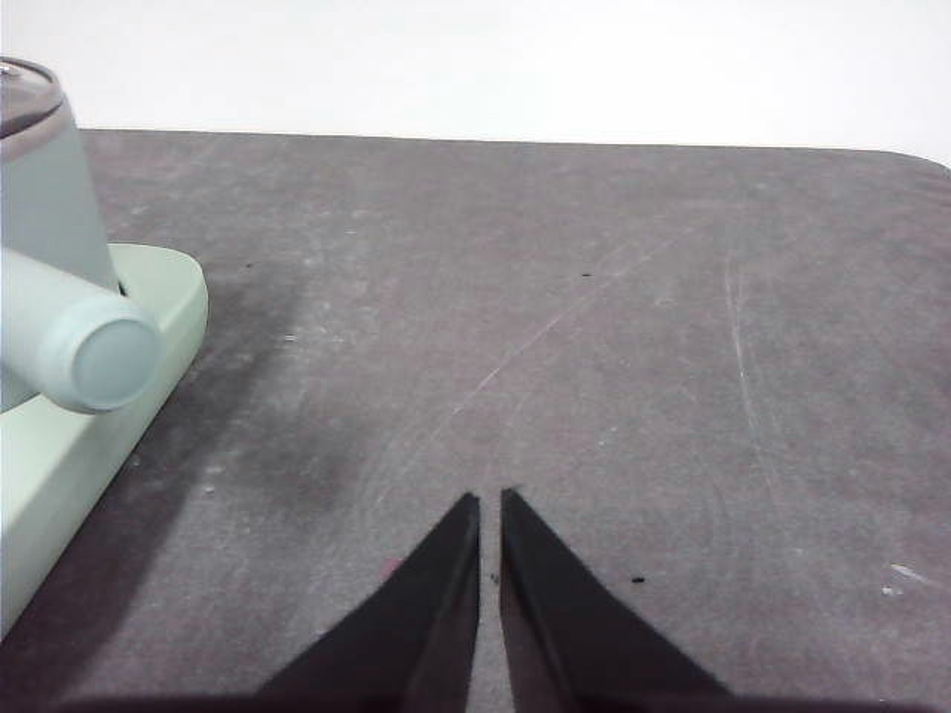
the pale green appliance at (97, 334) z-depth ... 16 centimetres
